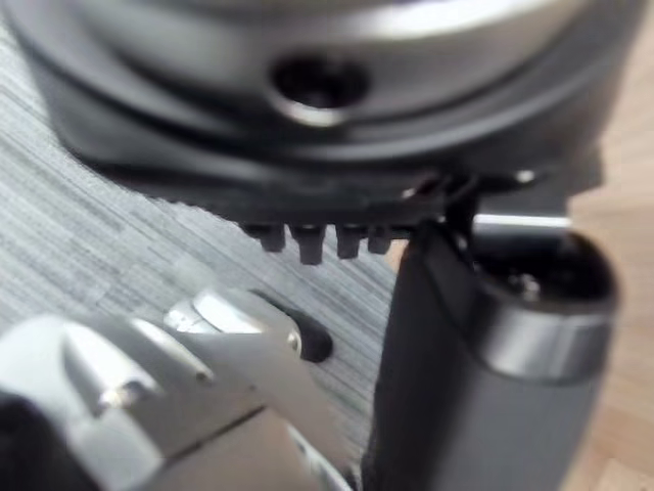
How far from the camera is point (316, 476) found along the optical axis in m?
0.11

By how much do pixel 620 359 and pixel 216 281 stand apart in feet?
1.80

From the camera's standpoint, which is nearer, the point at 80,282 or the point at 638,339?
the point at 638,339

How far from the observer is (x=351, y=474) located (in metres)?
0.13

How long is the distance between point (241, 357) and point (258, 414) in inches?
1.50

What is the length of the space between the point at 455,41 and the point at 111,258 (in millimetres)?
621

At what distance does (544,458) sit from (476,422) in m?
0.01

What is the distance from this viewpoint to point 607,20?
3.8cm

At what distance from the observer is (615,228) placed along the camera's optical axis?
0.619ft

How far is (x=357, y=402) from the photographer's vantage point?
23.13 inches

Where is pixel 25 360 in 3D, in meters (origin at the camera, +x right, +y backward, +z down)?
(-0.082, -0.077, 0.024)

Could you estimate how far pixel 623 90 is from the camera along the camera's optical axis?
0.458 ft

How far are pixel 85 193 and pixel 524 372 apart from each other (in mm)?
666

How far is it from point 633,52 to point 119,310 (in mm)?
650

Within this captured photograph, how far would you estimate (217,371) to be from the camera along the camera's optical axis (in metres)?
0.11

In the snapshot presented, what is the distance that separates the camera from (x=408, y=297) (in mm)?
66

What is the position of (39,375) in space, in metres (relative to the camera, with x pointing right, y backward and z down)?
(-0.074, -0.074, 0.027)

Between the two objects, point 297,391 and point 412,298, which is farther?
point 297,391

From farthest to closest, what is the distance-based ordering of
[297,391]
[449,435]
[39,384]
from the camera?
[297,391] > [39,384] > [449,435]

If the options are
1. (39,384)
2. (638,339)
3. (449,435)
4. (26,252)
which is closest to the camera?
(449,435)

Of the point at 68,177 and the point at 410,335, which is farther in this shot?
the point at 68,177

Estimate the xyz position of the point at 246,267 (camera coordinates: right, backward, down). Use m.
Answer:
(-0.174, -0.558, 0.002)

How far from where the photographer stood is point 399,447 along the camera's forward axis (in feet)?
0.21
